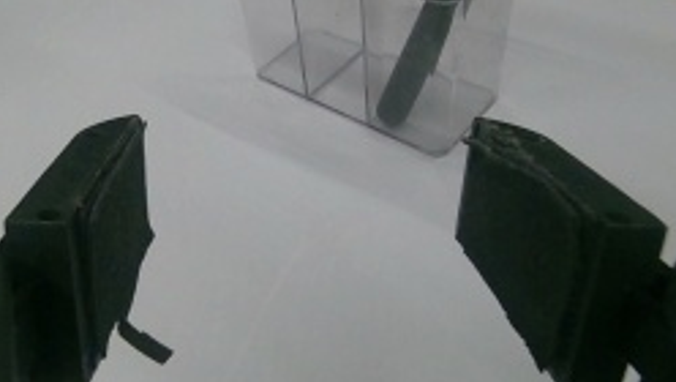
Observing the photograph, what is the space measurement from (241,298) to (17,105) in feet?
0.700

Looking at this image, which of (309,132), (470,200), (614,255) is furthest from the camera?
(309,132)

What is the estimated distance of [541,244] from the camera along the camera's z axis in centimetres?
8.6

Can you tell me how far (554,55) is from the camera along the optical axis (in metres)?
0.339

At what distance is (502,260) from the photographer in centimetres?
9.6

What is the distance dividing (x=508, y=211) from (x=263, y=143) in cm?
22.9

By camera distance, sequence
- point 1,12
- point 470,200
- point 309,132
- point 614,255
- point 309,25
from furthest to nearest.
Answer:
point 1,12
point 309,132
point 309,25
point 470,200
point 614,255

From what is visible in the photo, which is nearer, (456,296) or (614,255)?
(614,255)

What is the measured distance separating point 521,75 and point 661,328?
0.894 feet

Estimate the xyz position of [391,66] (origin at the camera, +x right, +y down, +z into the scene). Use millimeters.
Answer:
(23, -56, 269)

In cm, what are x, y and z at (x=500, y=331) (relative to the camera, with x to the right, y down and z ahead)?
(5.9, 5.2, 23.5)

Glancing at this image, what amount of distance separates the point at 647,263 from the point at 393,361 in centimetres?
16.2

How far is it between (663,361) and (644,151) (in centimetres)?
23.8

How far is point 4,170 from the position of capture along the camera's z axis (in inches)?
12.20

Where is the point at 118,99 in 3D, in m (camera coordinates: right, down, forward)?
(-0.133, -0.055, 0.344)

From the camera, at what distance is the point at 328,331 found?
0.783 feet

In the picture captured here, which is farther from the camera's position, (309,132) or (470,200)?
(309,132)

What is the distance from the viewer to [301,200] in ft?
0.929

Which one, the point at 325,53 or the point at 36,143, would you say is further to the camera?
the point at 36,143

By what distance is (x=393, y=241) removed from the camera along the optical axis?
0.264 metres

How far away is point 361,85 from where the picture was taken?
0.957 ft

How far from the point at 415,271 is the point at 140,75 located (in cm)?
21.6

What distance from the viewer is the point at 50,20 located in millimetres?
415
